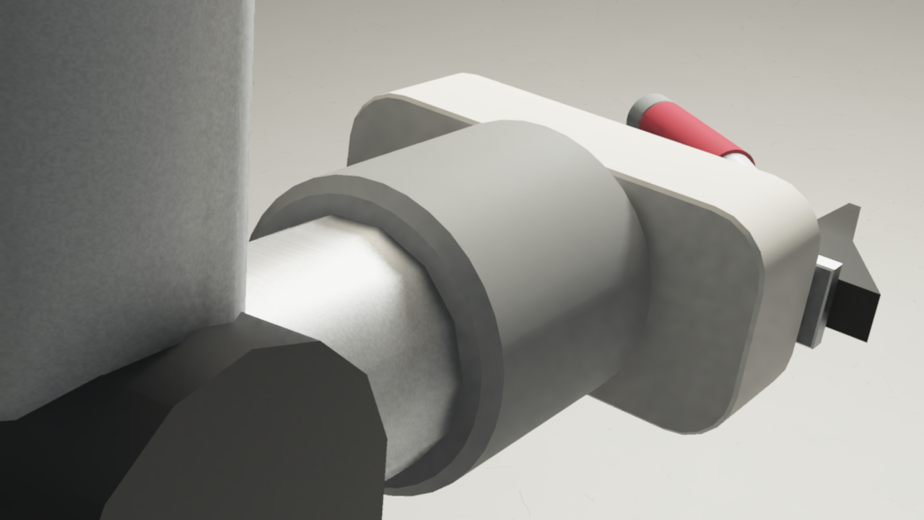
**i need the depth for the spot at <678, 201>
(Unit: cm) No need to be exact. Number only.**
30

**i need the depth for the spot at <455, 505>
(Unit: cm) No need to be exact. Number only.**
83

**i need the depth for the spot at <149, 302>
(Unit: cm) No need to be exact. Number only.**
19

